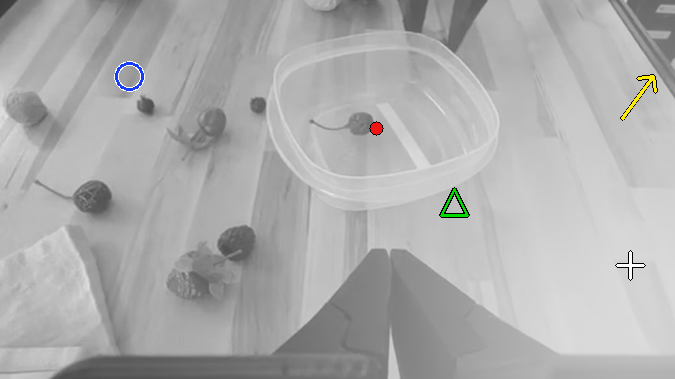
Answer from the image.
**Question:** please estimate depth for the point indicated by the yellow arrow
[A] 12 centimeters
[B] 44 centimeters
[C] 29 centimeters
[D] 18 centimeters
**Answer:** [B]

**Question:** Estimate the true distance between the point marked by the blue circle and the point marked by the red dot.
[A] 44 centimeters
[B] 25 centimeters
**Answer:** [B]

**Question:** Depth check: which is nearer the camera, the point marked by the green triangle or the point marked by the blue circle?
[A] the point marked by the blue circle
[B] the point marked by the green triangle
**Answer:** [B]

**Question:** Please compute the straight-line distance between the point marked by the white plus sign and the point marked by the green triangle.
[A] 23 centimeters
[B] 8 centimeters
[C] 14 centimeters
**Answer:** [C]

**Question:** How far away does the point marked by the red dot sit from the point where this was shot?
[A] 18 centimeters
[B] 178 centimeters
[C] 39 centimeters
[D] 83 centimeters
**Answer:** [C]

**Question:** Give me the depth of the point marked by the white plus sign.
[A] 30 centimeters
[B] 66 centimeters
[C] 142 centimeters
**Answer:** [A]

